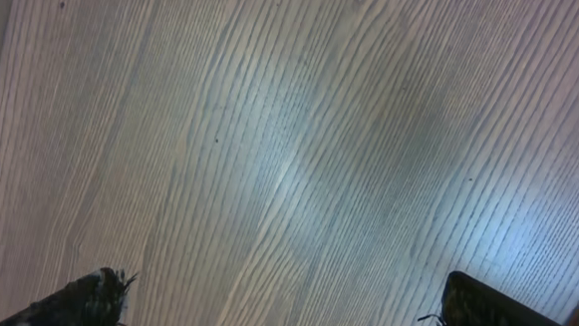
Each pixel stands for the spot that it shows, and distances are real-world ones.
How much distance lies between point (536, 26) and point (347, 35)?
0.597 feet

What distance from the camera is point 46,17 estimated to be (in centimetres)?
37.8

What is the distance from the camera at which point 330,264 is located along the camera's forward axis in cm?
37.1

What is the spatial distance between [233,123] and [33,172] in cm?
27.3

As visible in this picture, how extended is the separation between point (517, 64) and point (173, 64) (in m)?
0.36

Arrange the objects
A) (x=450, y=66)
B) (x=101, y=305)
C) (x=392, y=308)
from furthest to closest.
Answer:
(x=392, y=308), (x=450, y=66), (x=101, y=305)

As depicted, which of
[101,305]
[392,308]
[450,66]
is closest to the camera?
[101,305]

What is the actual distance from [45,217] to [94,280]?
1.398ft

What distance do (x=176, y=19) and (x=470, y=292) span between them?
378 mm

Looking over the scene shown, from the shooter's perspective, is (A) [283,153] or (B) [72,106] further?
(B) [72,106]

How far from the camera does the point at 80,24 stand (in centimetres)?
37.3

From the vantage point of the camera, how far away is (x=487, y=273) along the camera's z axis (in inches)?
13.75

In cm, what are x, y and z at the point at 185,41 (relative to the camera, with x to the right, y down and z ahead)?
(-11.6, -13.6, 36.0)

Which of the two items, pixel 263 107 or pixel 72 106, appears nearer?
pixel 263 107

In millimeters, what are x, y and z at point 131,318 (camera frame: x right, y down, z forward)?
(-206, 203, 413)

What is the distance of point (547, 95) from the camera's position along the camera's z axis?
322mm

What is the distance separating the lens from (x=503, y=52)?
1.057 ft

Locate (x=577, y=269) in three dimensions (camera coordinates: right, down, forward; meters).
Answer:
(0.302, 0.112, 0.337)

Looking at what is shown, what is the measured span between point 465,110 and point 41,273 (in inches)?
21.97

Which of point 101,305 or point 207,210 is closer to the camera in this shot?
point 101,305

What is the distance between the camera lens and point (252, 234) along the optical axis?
1.241 feet

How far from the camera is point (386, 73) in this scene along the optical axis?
339 mm

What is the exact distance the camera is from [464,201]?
13.53 inches
